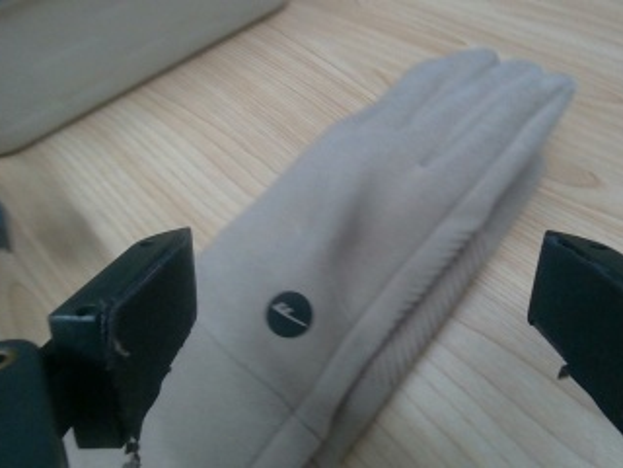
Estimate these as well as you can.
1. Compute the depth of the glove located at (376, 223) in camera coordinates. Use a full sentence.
The z-distance from the camera to the glove located at (376, 223) is 6.0 in.
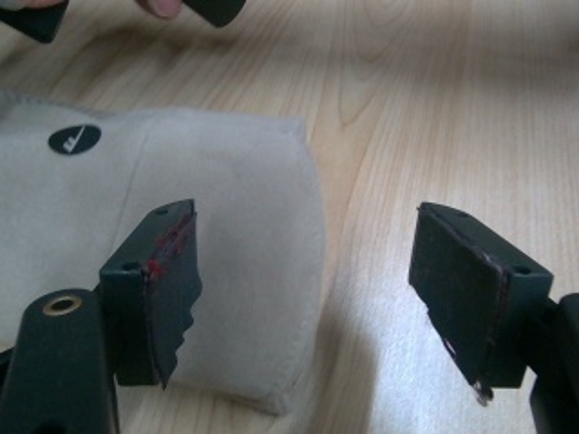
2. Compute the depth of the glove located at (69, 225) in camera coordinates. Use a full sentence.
The z-distance from the camera to the glove located at (69, 225) is 4.5 in.
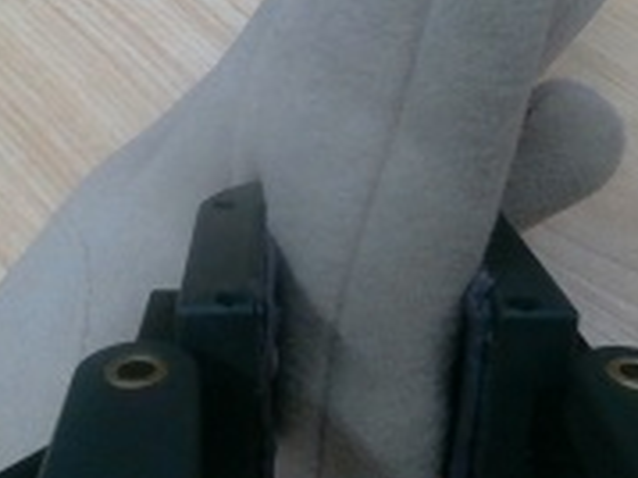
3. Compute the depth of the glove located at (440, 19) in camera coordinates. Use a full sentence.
The z-distance from the camera to the glove located at (440, 19) is 3.2 in.
